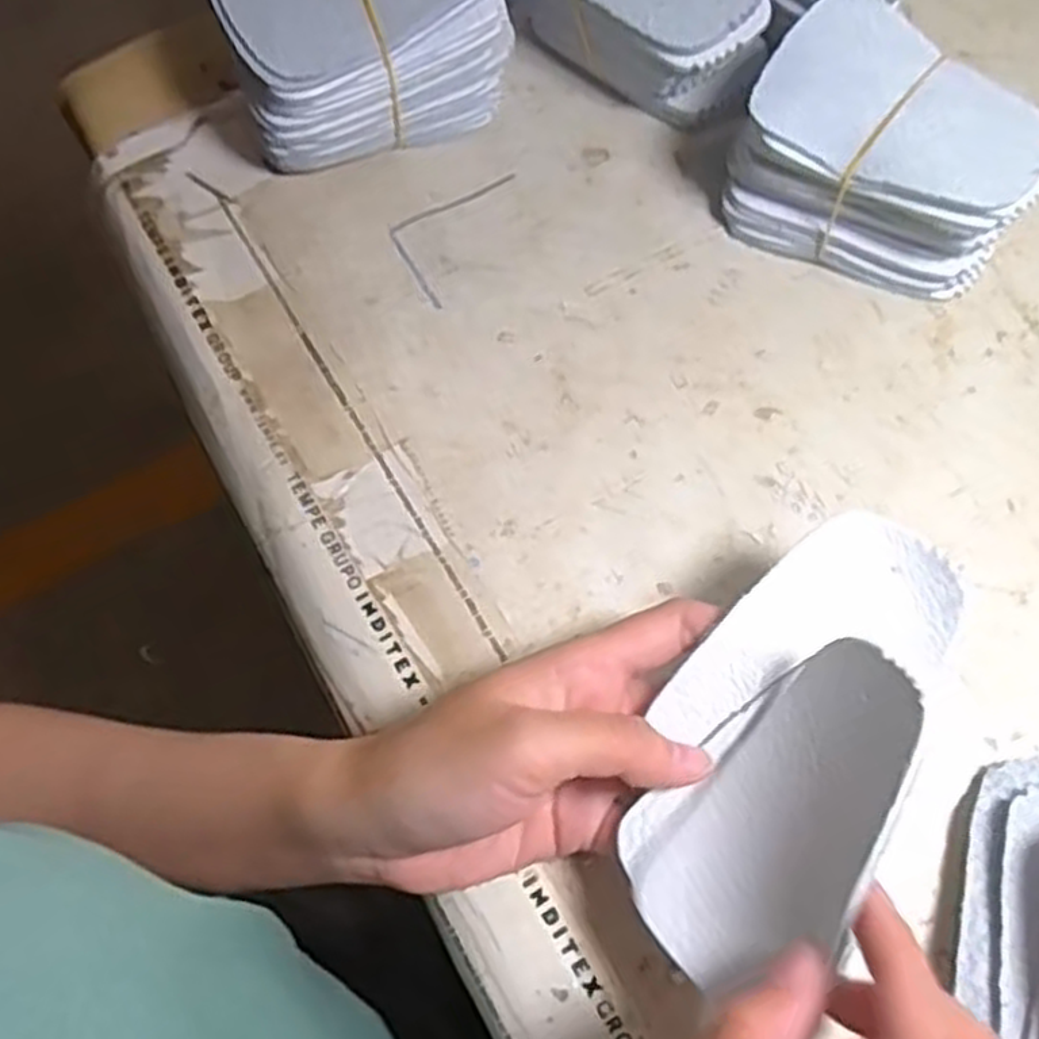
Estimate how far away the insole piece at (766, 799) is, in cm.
25.3
